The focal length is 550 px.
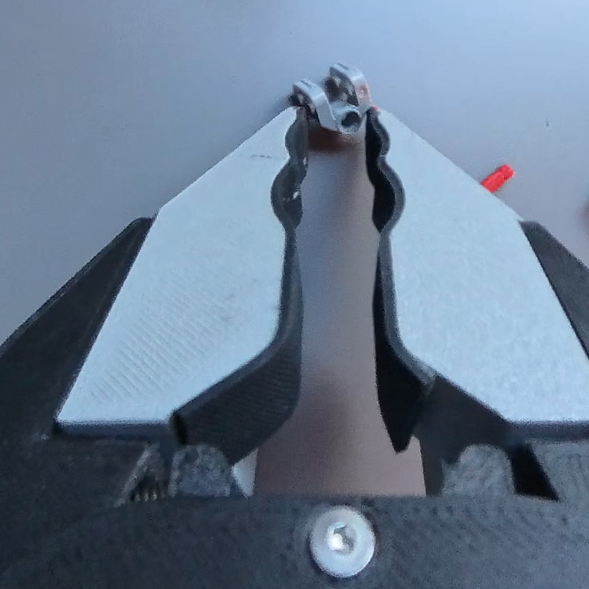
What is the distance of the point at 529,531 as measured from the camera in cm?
5.6

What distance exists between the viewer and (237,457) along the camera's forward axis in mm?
81

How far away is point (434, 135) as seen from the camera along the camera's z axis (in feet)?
0.502

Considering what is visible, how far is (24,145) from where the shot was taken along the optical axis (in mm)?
138

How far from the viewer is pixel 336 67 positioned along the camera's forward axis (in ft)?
0.461

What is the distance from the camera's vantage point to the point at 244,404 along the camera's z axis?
0.074m

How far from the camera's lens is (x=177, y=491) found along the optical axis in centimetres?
6.4

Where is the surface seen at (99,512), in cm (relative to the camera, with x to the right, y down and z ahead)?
(-1.9, 2.0, 6.4)

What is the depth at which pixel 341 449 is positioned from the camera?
0.506ft

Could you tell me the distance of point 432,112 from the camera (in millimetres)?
152

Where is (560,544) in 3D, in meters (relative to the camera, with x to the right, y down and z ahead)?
(0.025, 0.022, 0.055)

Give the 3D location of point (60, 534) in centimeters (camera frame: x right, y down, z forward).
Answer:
(-2.2, 2.2, 6.2)
